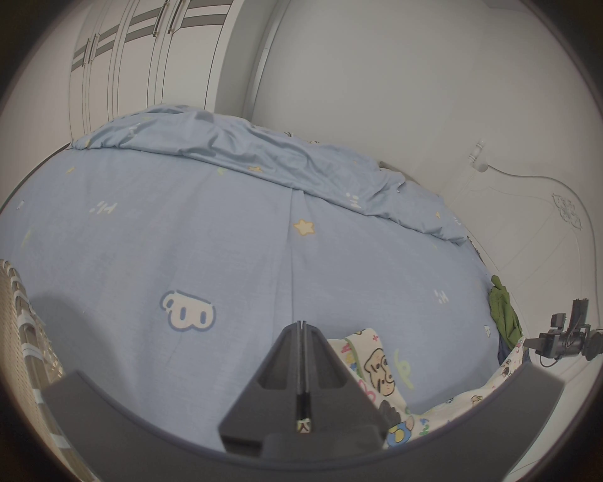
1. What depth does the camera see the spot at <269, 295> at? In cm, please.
The z-distance from the camera to the spot at <269, 295> is 16.2 cm.
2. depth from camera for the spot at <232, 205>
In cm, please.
From where the picture was taken, the spot at <232, 205> is about 23.9 cm away.
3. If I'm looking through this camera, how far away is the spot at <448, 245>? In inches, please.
The estimated depth of the spot at <448, 245> from the camera is 18.6 in.
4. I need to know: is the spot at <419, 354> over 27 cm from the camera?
Nope.
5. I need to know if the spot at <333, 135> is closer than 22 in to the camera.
Nope.
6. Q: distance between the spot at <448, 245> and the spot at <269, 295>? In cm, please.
As the crow flies, the spot at <448, 245> to the spot at <269, 295> is 65.0 cm.
